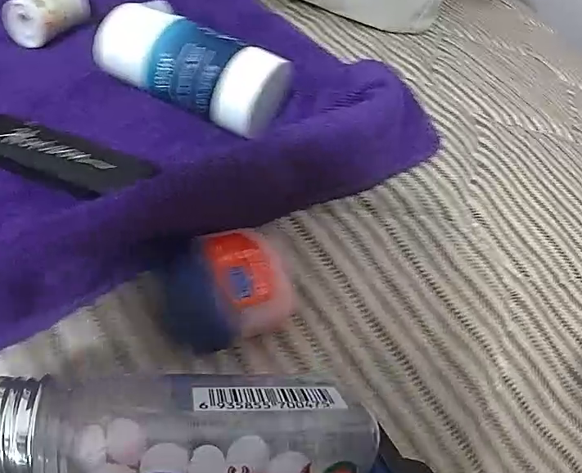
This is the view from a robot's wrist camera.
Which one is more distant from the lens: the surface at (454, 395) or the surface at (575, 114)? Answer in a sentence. Seen from the camera, of the surface at (454, 395) and the surface at (575, 114) the further one is the surface at (575, 114).
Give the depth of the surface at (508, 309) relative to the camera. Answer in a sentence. From where the picture was taken, the surface at (508, 309) is about 18.6 centimetres away.
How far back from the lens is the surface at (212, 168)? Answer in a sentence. Along the camera's viewing axis, the surface at (212, 168) is 14.2 centimetres out.
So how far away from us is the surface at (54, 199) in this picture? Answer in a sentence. From the viewpoint of this photo, the surface at (54, 199) is 16.4 centimetres away.
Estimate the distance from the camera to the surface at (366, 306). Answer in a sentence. The distance from the camera to the surface at (366, 306) is 17.1 centimetres.
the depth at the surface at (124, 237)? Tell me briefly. The surface at (124, 237) sits 13.2 centimetres from the camera.
